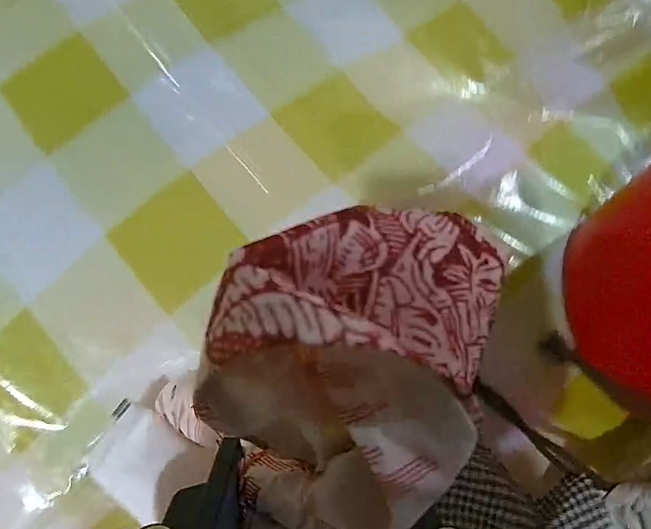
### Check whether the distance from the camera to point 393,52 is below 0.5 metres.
yes

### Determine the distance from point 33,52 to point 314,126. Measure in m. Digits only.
0.175

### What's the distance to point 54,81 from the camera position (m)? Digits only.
0.212

